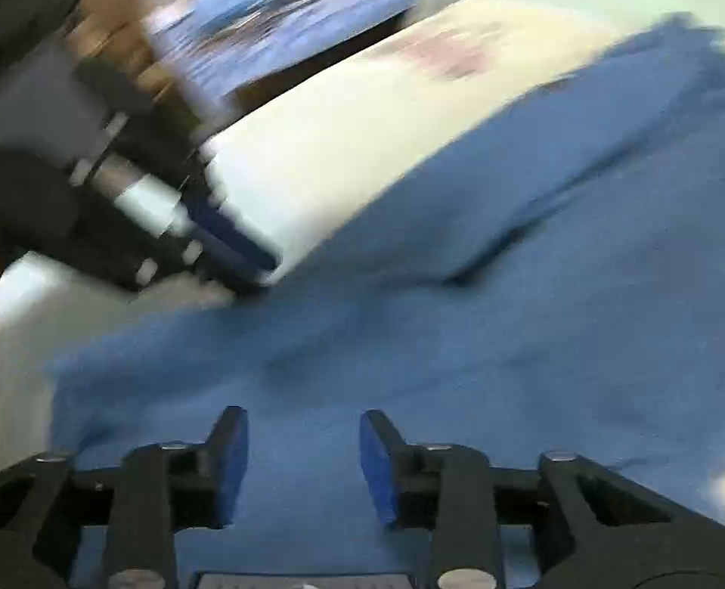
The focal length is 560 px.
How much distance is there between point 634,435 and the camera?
192 mm

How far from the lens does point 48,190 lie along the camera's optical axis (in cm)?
21.9

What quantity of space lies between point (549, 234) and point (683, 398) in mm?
112

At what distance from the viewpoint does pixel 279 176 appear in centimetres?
41.2

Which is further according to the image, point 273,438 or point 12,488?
point 273,438

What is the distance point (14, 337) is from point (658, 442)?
43.2 centimetres

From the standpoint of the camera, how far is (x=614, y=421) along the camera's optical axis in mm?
199

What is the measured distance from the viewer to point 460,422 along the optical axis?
0.224 metres

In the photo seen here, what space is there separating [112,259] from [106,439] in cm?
9.7

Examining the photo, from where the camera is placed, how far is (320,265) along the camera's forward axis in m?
0.306

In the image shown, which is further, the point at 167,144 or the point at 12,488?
the point at 167,144

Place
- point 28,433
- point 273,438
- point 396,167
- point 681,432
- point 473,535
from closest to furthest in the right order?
point 473,535
point 681,432
point 273,438
point 28,433
point 396,167

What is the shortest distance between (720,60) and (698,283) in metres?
0.247

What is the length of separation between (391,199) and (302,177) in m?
0.099

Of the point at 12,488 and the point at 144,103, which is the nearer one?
the point at 12,488

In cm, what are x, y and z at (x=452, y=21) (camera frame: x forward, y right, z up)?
(51.2, 9.5, 27.1)

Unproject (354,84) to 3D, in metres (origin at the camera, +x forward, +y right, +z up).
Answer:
(0.475, -0.005, 0.186)

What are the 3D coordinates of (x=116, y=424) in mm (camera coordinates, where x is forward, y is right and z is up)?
(266, -126, -68)

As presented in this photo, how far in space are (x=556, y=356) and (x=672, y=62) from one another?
0.283 meters

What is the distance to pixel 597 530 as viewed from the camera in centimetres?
6.7

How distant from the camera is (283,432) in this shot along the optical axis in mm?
256

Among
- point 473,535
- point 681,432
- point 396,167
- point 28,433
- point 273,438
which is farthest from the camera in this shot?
point 396,167

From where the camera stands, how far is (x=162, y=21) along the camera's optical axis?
0.887 meters
